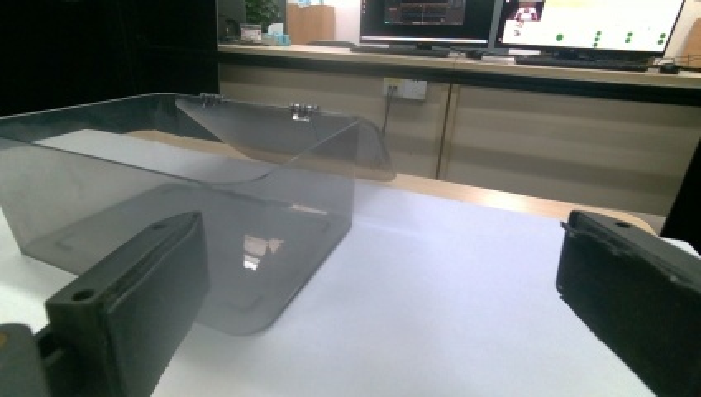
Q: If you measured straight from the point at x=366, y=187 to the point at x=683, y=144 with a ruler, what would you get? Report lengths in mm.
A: 1365 millimeters
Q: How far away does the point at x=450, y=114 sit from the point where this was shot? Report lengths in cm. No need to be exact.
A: 142 centimeters
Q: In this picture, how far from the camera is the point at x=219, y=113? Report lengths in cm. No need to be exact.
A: 36 centimeters
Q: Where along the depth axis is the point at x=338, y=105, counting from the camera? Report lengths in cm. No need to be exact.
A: 154 centimeters
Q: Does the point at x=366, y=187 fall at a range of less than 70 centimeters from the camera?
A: yes
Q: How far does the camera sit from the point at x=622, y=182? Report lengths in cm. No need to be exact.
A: 131 centimeters
